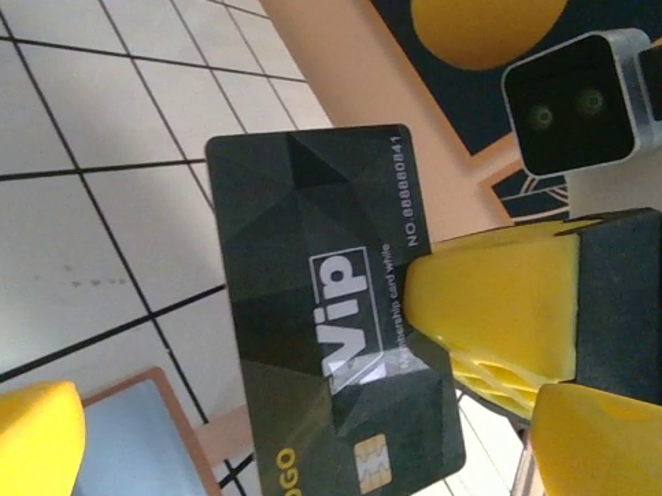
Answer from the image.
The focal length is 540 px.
how far ahead of the gripper tips is the black VIP card at (322,230) along its axis
Answer: 36 mm
To get my fingers lined up with the black VIP card at (322,230), which way and how far do I move sideways?
Answer: Right 4 mm
In the camera's picture, would you move the gripper up or down to point at the black VIP card at (322,230)?
Answer: Up
